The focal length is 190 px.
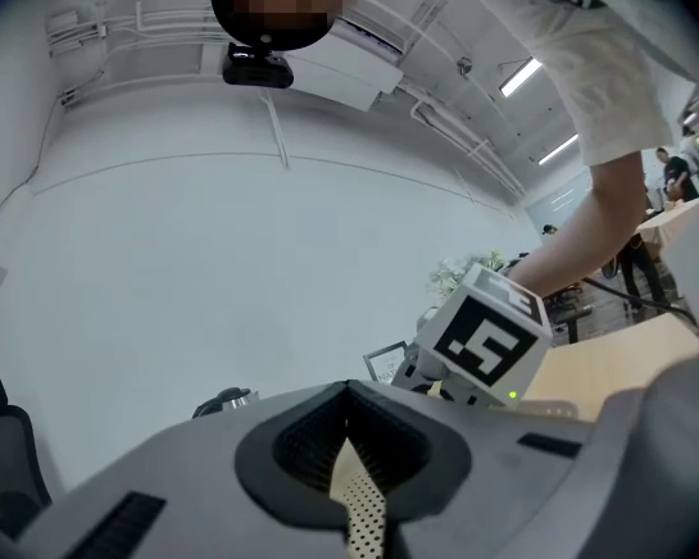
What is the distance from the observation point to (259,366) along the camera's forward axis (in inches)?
24.08

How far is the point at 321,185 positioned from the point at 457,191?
1906 millimetres

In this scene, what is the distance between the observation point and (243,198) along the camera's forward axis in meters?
0.805

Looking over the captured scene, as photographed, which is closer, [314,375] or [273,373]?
[273,373]

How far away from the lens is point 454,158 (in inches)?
108.08

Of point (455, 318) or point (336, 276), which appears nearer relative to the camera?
point (455, 318)

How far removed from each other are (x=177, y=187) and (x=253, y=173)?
0.380m

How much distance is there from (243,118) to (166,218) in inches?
35.98

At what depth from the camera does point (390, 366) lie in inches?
22.87

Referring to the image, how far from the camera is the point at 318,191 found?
1.039 m

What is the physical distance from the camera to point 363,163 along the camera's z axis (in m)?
1.361

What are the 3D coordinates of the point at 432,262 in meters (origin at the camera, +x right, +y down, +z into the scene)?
(0.589, -0.124, 1.319)

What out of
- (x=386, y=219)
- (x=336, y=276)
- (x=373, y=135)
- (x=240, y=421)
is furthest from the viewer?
(x=373, y=135)

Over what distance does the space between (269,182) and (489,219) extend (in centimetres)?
288.2

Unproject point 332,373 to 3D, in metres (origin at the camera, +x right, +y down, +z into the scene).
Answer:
(-0.065, 0.380, 0.728)

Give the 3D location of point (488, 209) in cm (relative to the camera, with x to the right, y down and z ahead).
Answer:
(215.4, -109.5, 259.8)

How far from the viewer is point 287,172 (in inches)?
38.81

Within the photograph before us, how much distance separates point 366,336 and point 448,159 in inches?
118.69

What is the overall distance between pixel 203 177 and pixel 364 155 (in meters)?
1.179

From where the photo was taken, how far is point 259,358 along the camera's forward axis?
2.039 feet

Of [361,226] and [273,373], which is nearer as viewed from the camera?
[273,373]

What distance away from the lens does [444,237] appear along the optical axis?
152.5 cm

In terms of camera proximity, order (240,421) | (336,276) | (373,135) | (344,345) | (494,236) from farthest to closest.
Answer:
(494,236)
(373,135)
(336,276)
(344,345)
(240,421)
